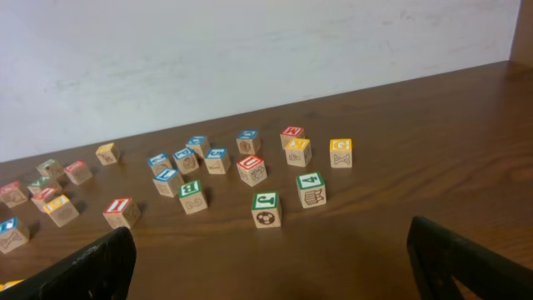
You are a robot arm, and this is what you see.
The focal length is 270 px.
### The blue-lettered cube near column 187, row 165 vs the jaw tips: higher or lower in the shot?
In the shot, the blue-lettered cube near column 187, row 165 appears higher than the jaw tips.

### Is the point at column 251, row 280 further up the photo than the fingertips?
No.

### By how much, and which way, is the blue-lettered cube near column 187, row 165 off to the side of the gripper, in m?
Close to 0.128 meters to the left.

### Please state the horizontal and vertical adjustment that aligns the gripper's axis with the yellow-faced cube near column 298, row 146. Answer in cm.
Move 5.0 centimeters to the right and 9.3 centimeters down.

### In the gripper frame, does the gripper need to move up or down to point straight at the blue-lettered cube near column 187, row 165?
The gripper should go down.

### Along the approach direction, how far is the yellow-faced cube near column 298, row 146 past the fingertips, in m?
0.296 meters or so.

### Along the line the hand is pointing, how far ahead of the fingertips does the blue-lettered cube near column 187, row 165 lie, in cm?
Around 32.4 centimeters to go.

